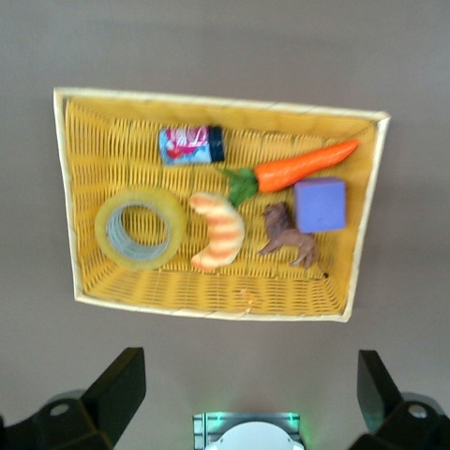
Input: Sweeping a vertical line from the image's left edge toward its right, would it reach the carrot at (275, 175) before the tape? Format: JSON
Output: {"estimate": "no"}
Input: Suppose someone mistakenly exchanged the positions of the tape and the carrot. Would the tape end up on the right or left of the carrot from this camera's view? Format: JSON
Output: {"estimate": "right"}
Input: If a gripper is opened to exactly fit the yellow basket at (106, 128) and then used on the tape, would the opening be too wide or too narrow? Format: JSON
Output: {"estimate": "too wide"}
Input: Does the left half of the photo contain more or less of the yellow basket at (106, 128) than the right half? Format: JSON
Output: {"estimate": "more"}
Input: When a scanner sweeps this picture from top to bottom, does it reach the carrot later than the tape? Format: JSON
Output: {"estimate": "no"}
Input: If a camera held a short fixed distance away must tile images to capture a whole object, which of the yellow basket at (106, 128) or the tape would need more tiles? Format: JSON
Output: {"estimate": "the yellow basket"}
